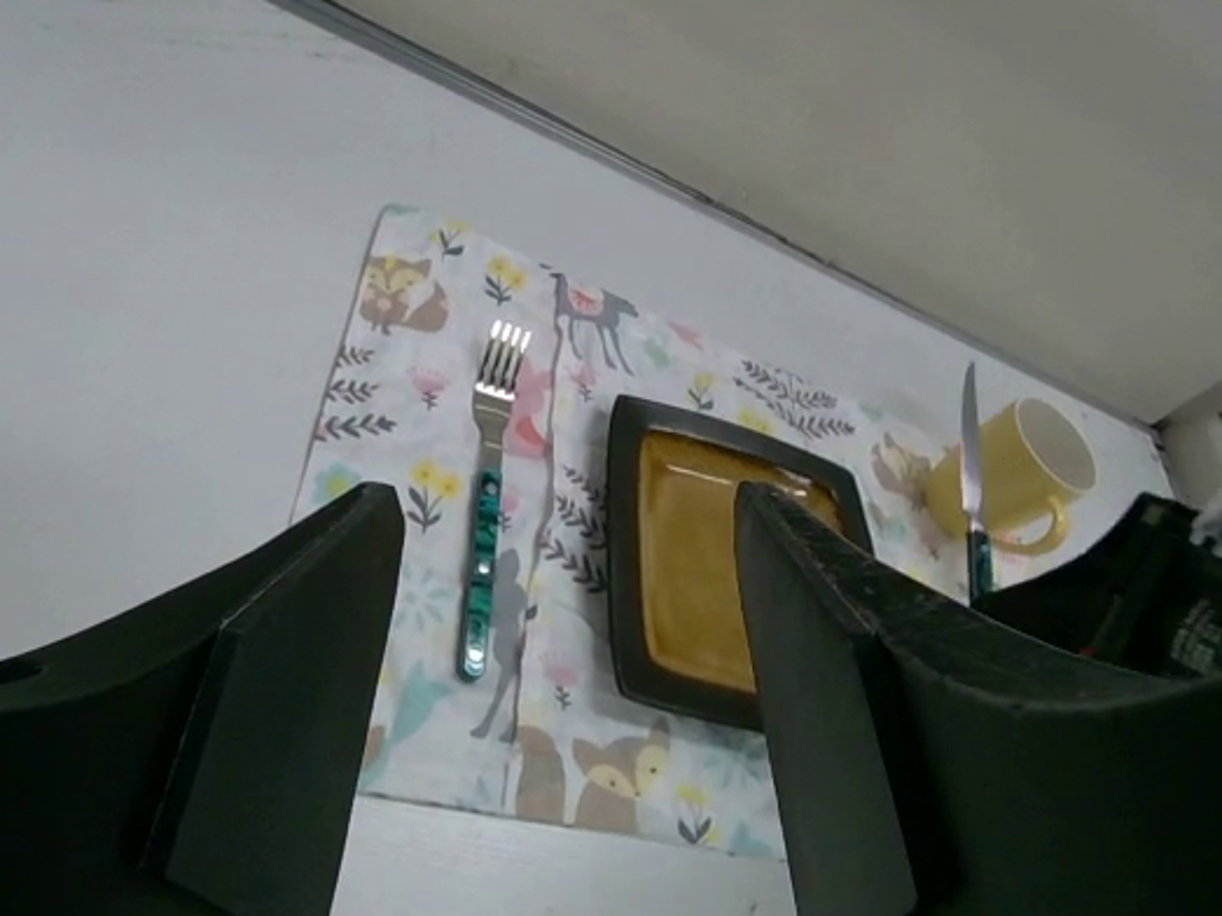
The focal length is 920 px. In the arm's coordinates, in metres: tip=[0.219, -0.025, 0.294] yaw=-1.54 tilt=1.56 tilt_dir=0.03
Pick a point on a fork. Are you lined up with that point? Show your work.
Fork: pixel (505, 339)
Going straight down, the gripper lands at: (231, 847)
Gap right in the picture ≈ 0.094 m
Gap up in the picture ≈ 0.298 m
Picture right, in the arm's axes = (cos(yaw), sin(yaw)) = (cos(-1.54), sin(-1.54)) = (0.031, -1.000)
Picture up, in the arm's axes = (-sin(yaw), cos(yaw)) = (1.000, 0.031)
Move = gap right × picture right + gap up × picture up = 0.094 × (0.031, -1.000) + 0.298 × (1.000, 0.031) = (0.301, -0.085) m
Target = tip + move = (0.219, -0.025) + (0.301, -0.085) = (0.520, -0.110) m
Distance to move = √(0.301² + (-0.085)²) = 0.313 m
Lined up (within 0.02 m)? 0.313 ≥ 0.02, so no
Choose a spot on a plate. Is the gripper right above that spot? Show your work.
Plate: pixel (676, 466)
Going straight down, the gripper lands at: (231, 847)
Gap right in the picture ≈ 0.213 m
Gap up in the picture ≈ 0.241 m
Picture right, in the arm's axes = (cos(yaw), sin(yaw)) = (cos(-1.54), sin(-1.54)) = (0.031, -1.000)
Picture up, in the arm's axes = (-sin(yaw), cos(yaw)) = (1.000, 0.031)
Move = gap right × picture right + gap up × picture up = 0.213 × (0.031, -1.000) + 0.241 × (1.000, 0.031) = (0.248, -0.206) m
Target = tip + move = (0.219, -0.025) + (0.248, -0.206) = (0.467, -0.231) m
Distance to move = √(0.248² + (-0.206)²) = 0.322 m
Lined up (within 0.02 m)? 0.322 ≥ 0.02, so no
